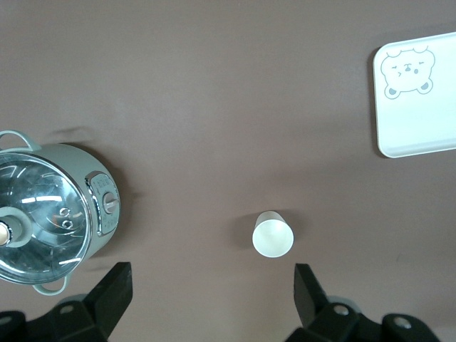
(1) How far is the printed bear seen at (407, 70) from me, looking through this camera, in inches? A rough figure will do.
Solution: About 21 inches
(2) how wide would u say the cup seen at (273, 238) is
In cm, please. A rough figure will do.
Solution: About 8 centimetres
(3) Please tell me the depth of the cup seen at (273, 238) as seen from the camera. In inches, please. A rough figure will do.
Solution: About 21 inches
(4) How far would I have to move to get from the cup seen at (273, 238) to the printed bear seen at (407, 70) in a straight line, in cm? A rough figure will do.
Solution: About 42 centimetres
